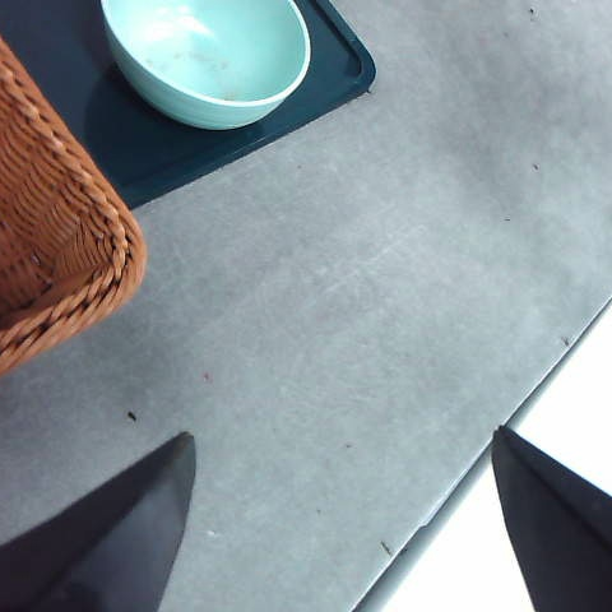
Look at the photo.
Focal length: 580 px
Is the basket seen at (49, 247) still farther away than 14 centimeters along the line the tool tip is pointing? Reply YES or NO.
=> YES
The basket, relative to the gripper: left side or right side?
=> From what I can see, left.
